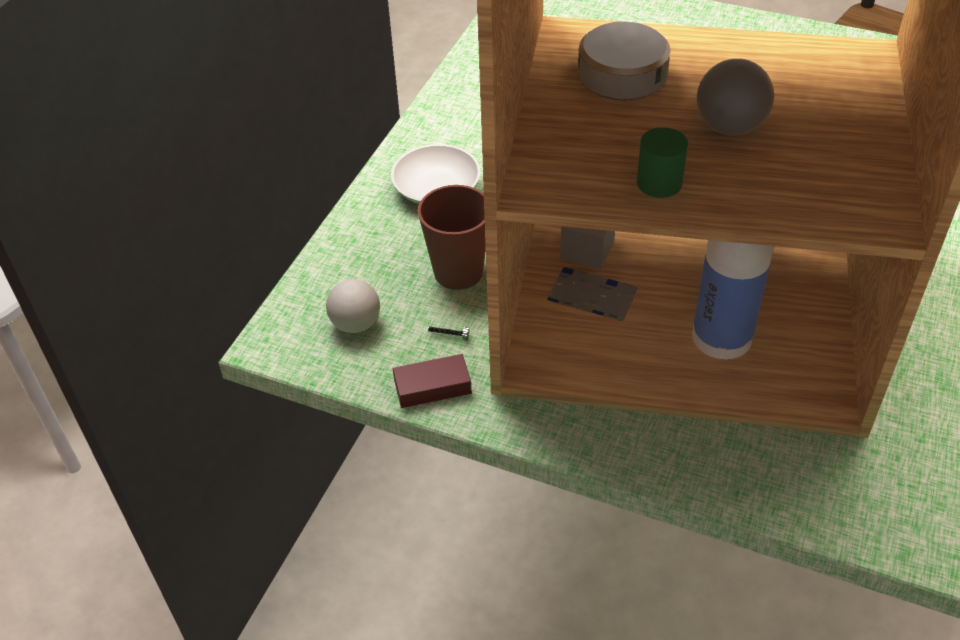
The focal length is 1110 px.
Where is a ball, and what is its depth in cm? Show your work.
Position in the image: (735, 97)
Edge pixels: (700, 114), (770, 79)
Size in the image = sqrt((770 - 700)^2 + (114 - 79)^2) = 78 px
Actual size ≈ 6.5 cm
Distance from the camera = focal length * actual size / size in the image = 1110 * 6.5 / 78 = 92.5 cm
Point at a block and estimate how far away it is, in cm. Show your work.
Position in the image: (432, 380)
Edge pixels: (396, 388), (468, 373)
Size in the image = sqrt((468 - 396)^2 + (388 - 373)^2) = 74 px
Actual size ≈ 7.3 cm
Distance from the camera = focal length * actual size / size in the image = 1110 * 7.3 / 74 = 109.5 cm
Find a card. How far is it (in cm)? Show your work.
Position in the image: (592, 293)
Edge pixels: (555, 283), (630, 304)
Size in the image = sqrt((630 - 555)^2 + (304 - 283)^2) = 78 px
Actual size ≈ 8.4 cm
Distance from the camera = focal length * actual size / size in the image = 1110 * 8.4 / 78 = 119.5 cm
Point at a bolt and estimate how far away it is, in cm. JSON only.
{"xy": [451, 332], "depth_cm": 116.1}
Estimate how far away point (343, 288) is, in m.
1.143
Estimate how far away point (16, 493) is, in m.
2.180
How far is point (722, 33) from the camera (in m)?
1.097
